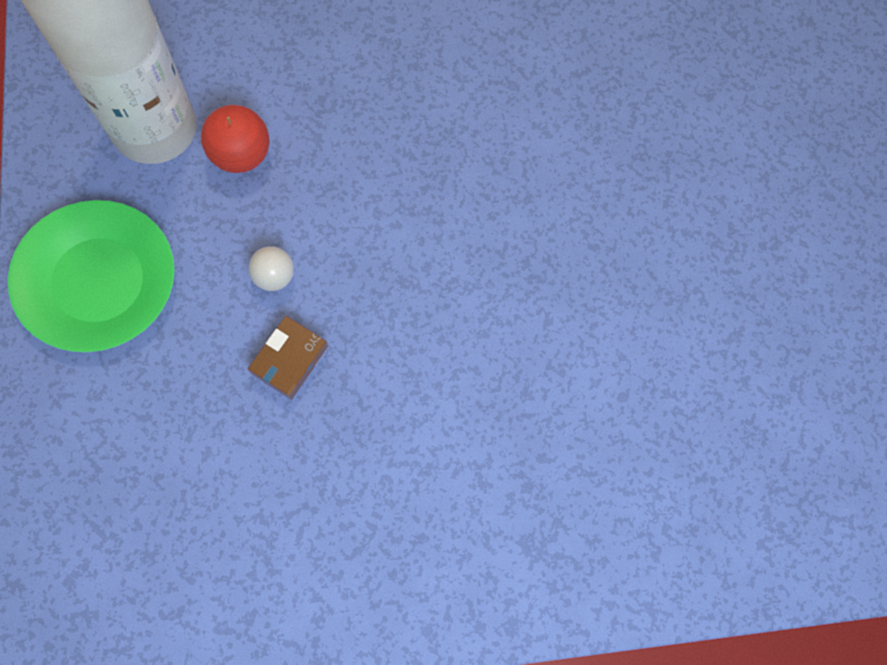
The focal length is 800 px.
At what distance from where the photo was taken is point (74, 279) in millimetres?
771

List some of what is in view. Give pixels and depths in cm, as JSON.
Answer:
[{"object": "plate", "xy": [91, 276], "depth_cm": 77.3}, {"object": "ball", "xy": [271, 268], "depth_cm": 75.1}]

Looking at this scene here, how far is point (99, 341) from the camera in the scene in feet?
2.445

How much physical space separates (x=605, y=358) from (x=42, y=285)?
0.552 metres

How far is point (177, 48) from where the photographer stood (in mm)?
850

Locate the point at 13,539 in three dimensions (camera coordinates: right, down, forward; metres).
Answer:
(-0.382, 0.184, 0.709)

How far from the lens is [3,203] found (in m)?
0.789

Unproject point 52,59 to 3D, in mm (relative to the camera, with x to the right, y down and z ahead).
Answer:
(-409, -286, 835)

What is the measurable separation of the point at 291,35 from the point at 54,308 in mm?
379

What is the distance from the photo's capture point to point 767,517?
76.9cm

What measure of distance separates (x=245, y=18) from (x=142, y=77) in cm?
22.2

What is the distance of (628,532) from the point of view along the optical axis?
755 mm

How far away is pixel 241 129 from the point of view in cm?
76.6

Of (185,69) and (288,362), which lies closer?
(288,362)

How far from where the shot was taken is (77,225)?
778 mm

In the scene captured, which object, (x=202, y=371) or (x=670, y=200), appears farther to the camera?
(x=670, y=200)

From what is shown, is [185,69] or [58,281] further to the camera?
[185,69]

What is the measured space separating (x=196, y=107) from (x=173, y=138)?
6.3 centimetres
